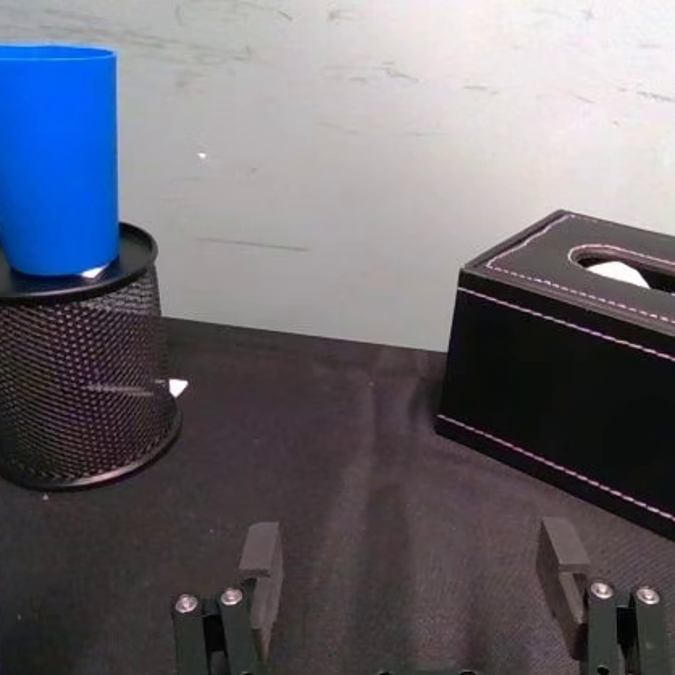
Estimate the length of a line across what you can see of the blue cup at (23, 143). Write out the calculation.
Actual size ~ 9.1 cm
Edge pixels: (22, 46), (26, 272)
Apparent size = sqrt((26 - 22)**2 + (272 - 46)**2) = 226 px
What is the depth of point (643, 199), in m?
0.60
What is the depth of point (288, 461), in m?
0.31
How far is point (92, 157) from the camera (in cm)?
23.7
